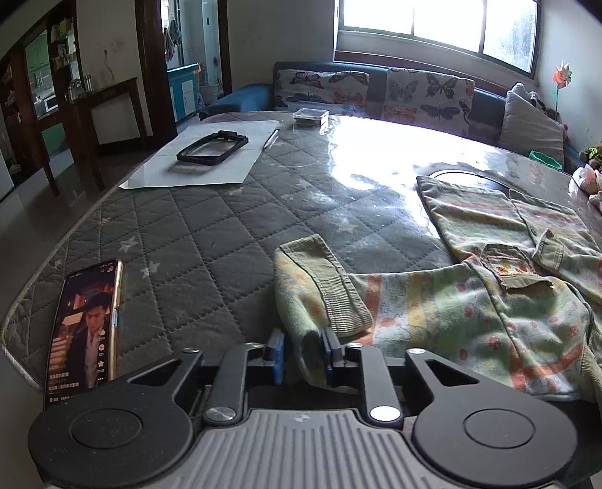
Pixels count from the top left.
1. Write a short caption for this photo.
A robot gripper reaches toward a colorful patterned shirt spread on a quilted grey surface in a living room.
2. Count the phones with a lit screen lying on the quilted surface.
One phone
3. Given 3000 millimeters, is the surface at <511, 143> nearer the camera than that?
yes
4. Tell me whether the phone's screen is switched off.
No, it's on
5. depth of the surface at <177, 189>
356 millimeters
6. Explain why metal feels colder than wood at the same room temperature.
Metal conducts heat away from your skin faster than wood does.
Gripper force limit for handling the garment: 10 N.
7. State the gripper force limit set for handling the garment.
10 N
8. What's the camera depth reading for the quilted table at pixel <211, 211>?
311 millimeters
